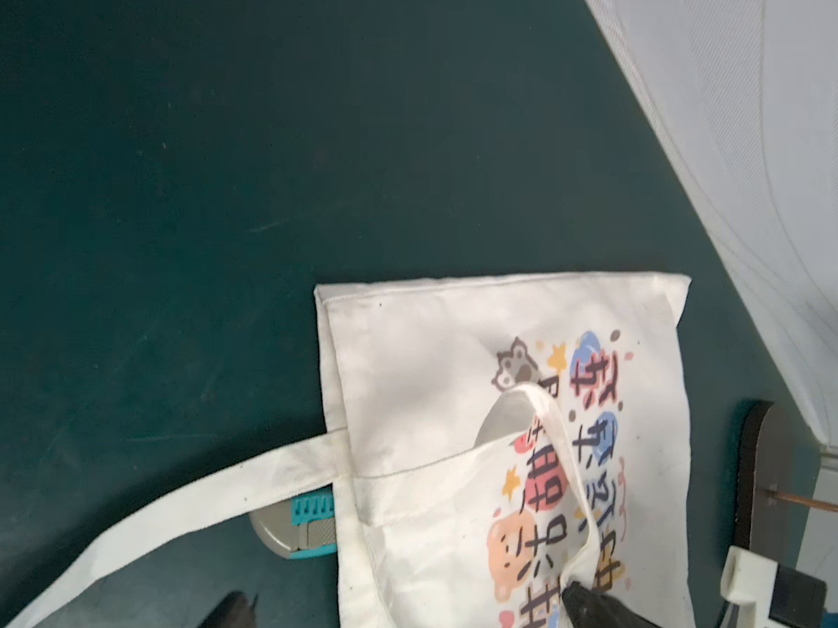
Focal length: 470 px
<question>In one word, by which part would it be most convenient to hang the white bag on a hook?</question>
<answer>Strap</answer>
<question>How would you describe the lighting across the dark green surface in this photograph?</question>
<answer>The lighting is soft and rather dim, leaving much of the green surface dark.</answer>
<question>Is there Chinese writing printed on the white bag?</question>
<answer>Yes, there is.</answer>
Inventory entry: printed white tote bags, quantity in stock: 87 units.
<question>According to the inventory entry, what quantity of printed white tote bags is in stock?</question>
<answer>The entry records 87 units in stock.</answer>
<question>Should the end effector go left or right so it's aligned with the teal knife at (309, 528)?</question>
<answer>left</answer>
